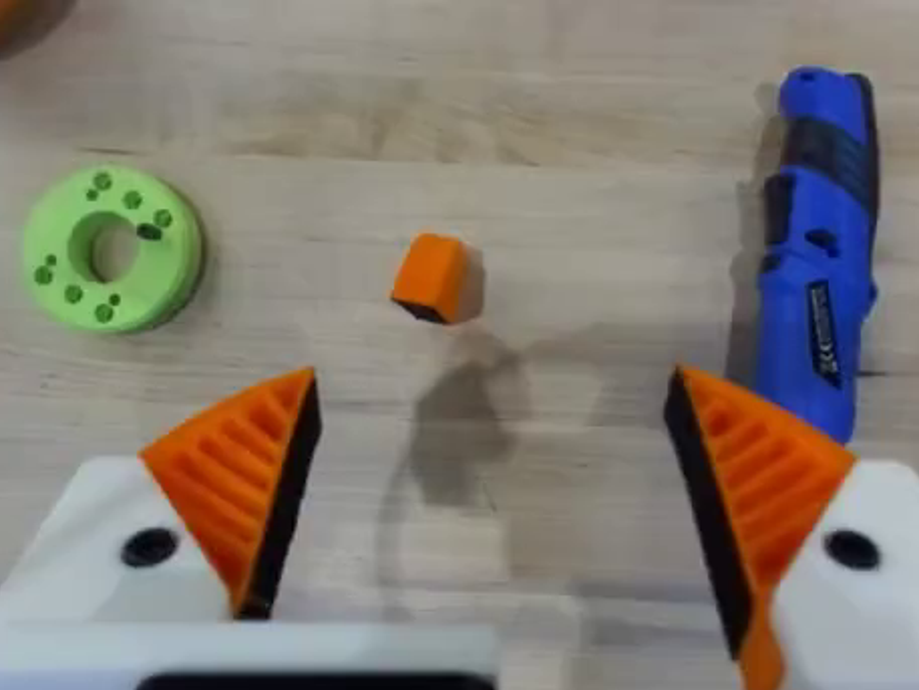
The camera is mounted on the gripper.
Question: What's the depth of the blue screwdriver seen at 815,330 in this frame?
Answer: about 34.2 centimetres

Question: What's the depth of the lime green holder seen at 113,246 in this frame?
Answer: about 39.9 centimetres

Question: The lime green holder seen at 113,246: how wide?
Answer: about 9.4 centimetres

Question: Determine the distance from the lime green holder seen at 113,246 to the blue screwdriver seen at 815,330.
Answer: about 36.3 centimetres

